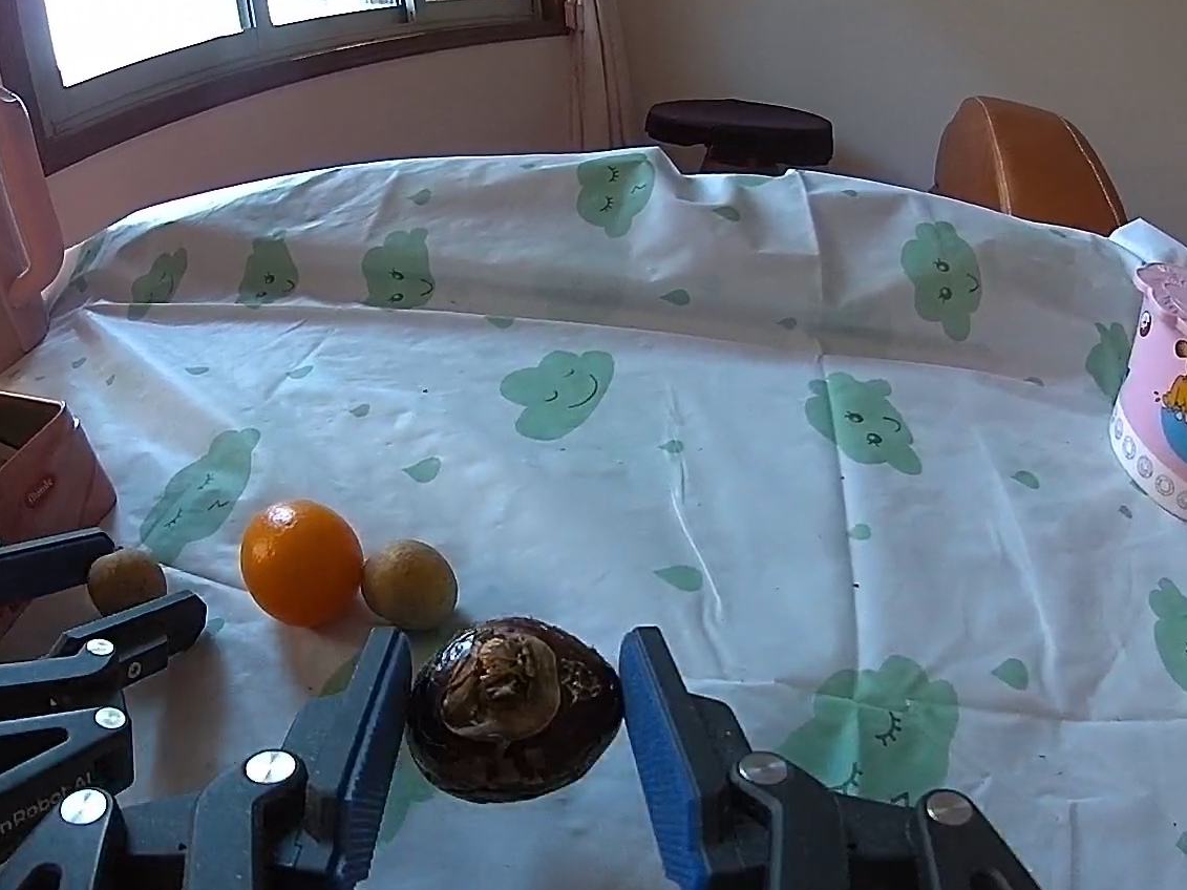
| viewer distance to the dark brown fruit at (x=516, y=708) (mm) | 107 |
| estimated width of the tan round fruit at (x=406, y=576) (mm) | 26 |
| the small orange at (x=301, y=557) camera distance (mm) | 169 |
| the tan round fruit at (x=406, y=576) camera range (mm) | 168 |
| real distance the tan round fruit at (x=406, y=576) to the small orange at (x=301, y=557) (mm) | 30 |
